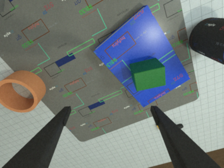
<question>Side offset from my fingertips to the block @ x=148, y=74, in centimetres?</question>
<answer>right by 7.0 cm</answer>
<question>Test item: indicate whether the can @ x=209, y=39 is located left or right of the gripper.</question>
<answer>right</answer>
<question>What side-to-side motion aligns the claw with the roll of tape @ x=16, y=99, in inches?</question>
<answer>left by 9.6 in</answer>
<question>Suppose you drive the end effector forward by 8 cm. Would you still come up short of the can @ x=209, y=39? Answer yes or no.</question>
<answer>yes</answer>
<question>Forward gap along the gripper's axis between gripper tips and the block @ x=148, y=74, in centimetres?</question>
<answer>11.8 cm</answer>
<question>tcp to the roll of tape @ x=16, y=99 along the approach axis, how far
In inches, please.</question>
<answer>6.9 in</answer>
